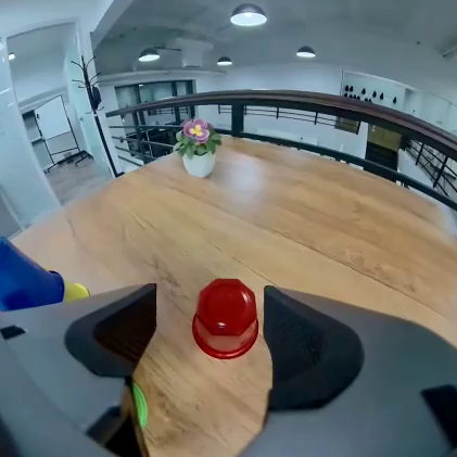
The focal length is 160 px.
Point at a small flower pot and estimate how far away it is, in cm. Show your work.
Location: (200, 166)
Endpoints: (184, 167), (214, 164)
Span in pixels = sqrt((214 - 184)**2 + (167 - 164)**2) = 30 px
Actual span ~ 8.0 cm
Distance = focal length * actual span / span in pixels = 160 * 8.0 / 30 = 42.7 cm
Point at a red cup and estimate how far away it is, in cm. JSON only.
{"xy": [226, 328], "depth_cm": 10.4}
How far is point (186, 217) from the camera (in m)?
0.319
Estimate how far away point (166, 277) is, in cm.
22.1
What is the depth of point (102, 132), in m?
1.826
